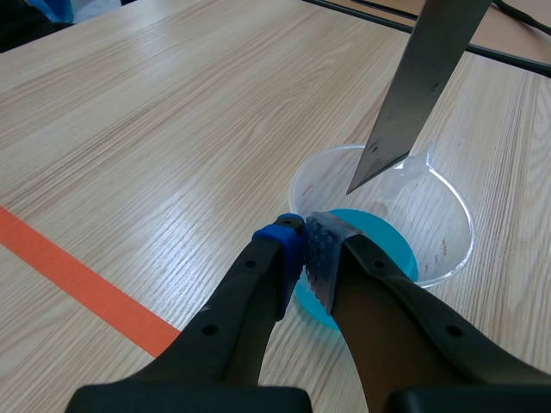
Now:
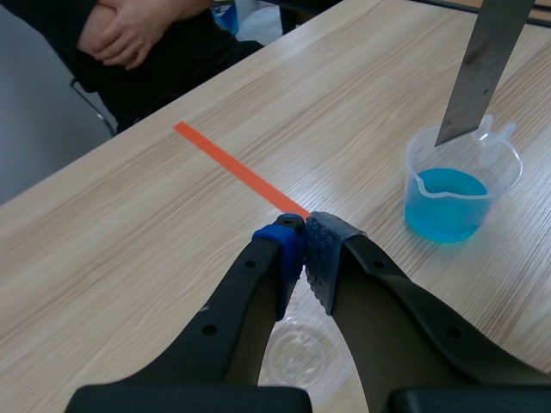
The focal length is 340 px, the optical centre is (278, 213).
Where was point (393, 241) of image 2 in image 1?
[282, 336]
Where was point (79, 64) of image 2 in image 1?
out of view
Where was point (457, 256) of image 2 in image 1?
hidden
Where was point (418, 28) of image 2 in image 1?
[281, 21]
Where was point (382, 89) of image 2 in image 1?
[244, 90]
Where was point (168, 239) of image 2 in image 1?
out of view
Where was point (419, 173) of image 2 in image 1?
hidden
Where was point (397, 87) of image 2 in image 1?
[262, 88]
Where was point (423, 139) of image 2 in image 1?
[313, 170]
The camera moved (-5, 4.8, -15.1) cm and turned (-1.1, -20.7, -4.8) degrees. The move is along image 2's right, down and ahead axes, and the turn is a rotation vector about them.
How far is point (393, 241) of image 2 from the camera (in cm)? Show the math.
Same point in image 1: (282, 336)
Lens distortion: small
Corrected for the turn = (282, 336) rotated by (1.1, 20.7, 4.8) degrees = (399, 342)
Disparity in y = 342 - 241 = 101 px
Pixels from centre = 342 - 213 = 129 px
Depth = (focal length * move down - pixels from centre * move ahead) / disparity = (340 * 4.8 - 129 * (-15.1)) / 101 = (1632 - (-1947.9)) / 101 = 3579.9 / 101 = 35.4 cm
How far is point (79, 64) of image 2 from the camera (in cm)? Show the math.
Same point in image 1: out of view, so can't triangulate
Depth by eye ≈ 80.6 cm
